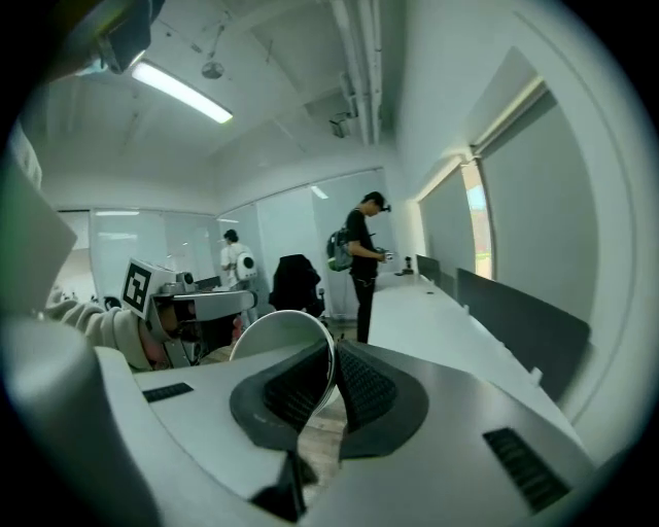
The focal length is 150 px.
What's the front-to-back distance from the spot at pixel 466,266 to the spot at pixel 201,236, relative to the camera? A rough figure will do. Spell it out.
one hundred forty-six centimetres
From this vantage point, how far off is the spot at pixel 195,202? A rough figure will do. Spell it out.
two hundred twenty-two centimetres
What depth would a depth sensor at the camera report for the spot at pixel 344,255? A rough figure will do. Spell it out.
one hundred forty-four centimetres
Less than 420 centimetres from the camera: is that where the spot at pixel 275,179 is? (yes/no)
yes
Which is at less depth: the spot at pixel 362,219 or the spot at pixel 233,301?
the spot at pixel 233,301
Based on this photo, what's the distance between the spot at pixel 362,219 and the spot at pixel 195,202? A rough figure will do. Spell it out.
three hundred five centimetres
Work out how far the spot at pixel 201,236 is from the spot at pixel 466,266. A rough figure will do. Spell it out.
three hundred eighty-three centimetres
